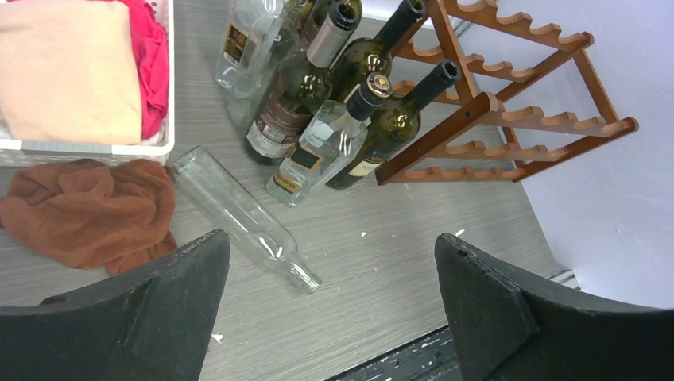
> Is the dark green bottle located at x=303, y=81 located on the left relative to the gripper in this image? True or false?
true
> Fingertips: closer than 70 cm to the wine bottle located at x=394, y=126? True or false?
true
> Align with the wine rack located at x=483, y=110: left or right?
right
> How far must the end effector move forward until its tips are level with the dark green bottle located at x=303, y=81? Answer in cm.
27.2
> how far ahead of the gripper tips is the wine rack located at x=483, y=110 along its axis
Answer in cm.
28.5
